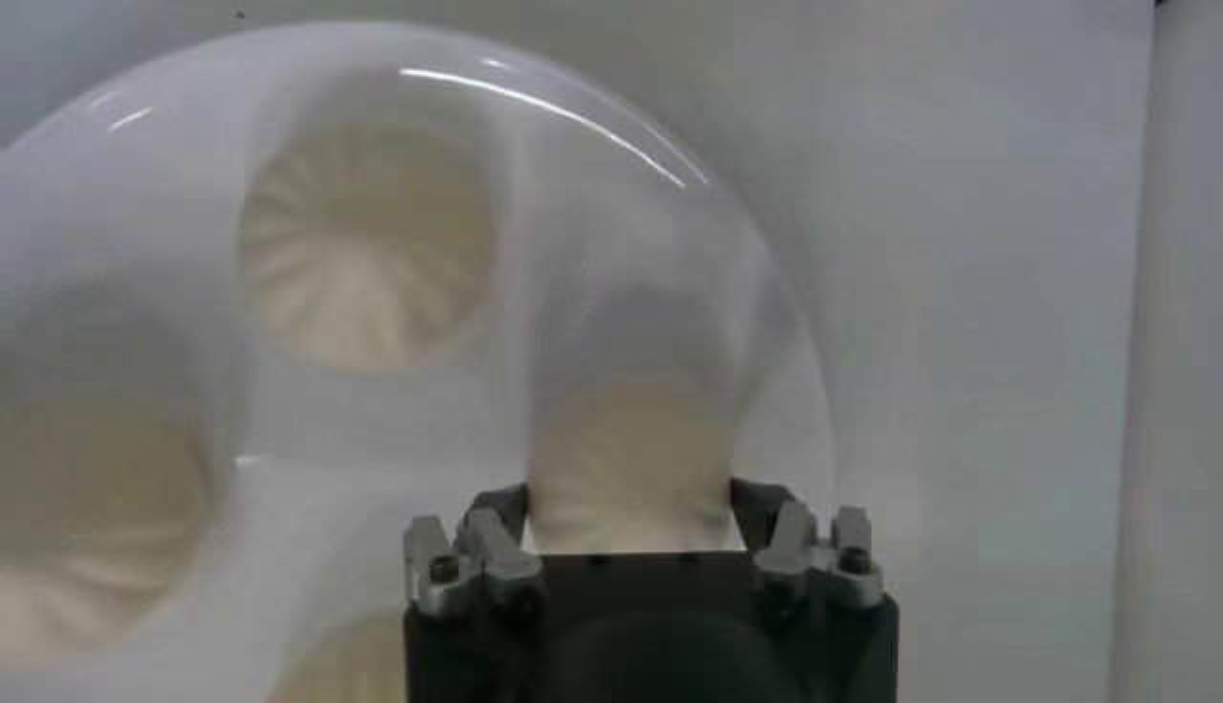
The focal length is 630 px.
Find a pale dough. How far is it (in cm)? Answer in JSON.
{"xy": [367, 216], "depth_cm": 18.9}
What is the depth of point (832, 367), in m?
0.271
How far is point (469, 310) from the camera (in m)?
0.217
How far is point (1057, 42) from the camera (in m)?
0.287
